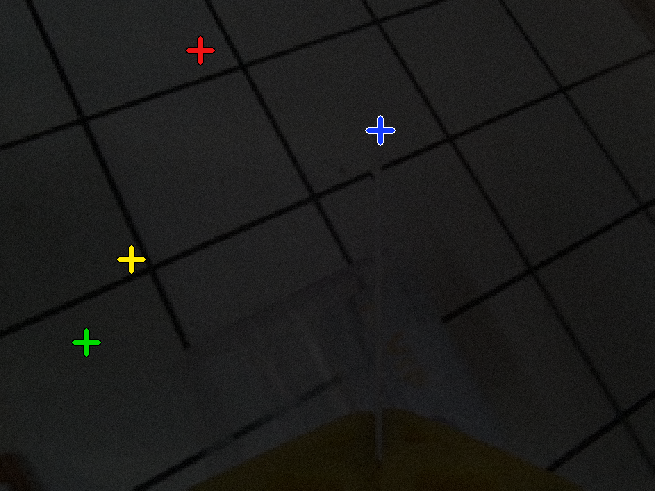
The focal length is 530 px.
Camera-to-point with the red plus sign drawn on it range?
339 millimetres

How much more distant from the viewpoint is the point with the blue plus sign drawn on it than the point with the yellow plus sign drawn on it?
45 millimetres

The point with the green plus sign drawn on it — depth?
277 millimetres

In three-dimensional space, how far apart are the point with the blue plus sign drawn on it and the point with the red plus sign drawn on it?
125 millimetres

